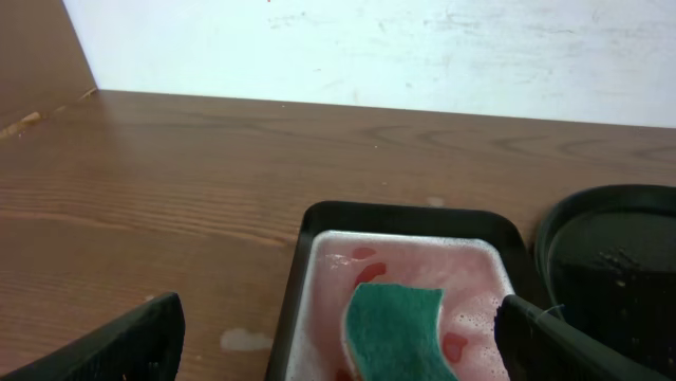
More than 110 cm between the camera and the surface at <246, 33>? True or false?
False

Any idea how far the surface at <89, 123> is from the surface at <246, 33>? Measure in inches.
11 in

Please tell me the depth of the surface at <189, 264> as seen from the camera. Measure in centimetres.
31 cm

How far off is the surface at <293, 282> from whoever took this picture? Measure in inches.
10 in

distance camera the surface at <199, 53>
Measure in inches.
23 in

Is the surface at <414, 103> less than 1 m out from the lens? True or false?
True

